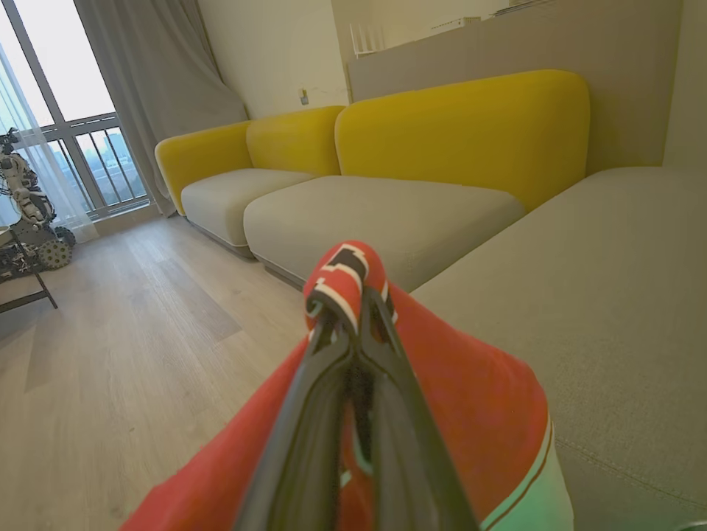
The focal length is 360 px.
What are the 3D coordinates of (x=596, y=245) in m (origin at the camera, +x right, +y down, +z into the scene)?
(0.461, -0.039, 0.661)

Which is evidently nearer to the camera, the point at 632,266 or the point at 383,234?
the point at 632,266

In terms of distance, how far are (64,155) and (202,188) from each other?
175.3 centimetres

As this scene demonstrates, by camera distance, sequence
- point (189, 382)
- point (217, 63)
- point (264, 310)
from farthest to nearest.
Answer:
point (217, 63), point (264, 310), point (189, 382)

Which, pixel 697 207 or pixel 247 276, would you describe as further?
pixel 247 276

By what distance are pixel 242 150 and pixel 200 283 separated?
136.8cm

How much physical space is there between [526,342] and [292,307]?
1.068m

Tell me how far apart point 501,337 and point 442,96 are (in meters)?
1.098

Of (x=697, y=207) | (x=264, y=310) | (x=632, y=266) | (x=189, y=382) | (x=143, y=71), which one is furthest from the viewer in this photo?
(x=143, y=71)

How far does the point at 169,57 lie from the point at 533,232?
3435 mm

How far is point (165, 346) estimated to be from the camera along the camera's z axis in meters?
1.371

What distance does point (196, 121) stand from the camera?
320.0 centimetres

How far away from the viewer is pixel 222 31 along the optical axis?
3.041m

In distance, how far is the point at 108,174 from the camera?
3.268 m

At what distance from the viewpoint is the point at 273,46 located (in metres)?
2.555

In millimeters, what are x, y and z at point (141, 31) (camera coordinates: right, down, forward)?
(-1775, -1951, 2902)

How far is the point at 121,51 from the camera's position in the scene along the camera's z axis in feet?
9.547

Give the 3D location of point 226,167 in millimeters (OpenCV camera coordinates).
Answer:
(-987, -758, 2776)

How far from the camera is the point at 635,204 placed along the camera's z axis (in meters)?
0.797

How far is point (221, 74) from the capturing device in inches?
132.82

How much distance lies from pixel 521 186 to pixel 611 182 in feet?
0.832

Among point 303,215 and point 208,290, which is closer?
point 303,215

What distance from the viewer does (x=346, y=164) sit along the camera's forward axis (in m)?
1.873
